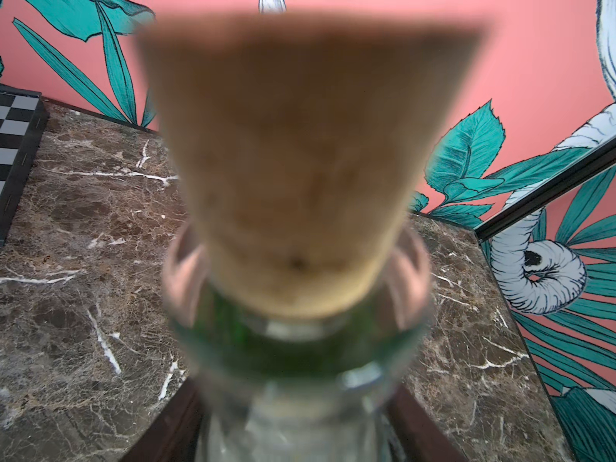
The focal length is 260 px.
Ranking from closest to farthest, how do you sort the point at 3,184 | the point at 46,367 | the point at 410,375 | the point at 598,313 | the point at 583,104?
the point at 46,367 → the point at 3,184 → the point at 410,375 → the point at 583,104 → the point at 598,313

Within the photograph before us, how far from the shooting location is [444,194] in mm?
691

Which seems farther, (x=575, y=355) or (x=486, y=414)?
(x=575, y=355)

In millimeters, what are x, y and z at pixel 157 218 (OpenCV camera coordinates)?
(-243, -19, 400)

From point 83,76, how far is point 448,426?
32.12 inches

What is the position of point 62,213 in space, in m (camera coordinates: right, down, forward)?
(-0.353, -0.023, 0.348)

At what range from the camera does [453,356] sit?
49.6 centimetres

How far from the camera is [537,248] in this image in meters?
0.68

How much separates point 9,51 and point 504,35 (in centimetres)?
81.1

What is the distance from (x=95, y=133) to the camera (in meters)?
0.43

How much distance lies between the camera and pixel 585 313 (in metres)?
0.57

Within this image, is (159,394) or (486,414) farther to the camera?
(486,414)

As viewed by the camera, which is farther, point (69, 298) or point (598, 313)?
point (598, 313)

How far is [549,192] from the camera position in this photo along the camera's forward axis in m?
0.66

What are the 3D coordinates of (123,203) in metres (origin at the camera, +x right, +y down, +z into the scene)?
(-0.293, -0.041, 0.390)

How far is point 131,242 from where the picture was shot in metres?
0.37

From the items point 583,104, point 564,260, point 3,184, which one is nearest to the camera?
point 3,184

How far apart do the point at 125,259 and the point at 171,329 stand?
11.6cm

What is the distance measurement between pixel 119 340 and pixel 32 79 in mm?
479

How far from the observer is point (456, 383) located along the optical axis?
0.47 m

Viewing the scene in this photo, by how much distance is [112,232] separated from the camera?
36.2 cm

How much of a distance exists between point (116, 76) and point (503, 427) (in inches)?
34.16

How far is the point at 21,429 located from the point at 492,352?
0.71m
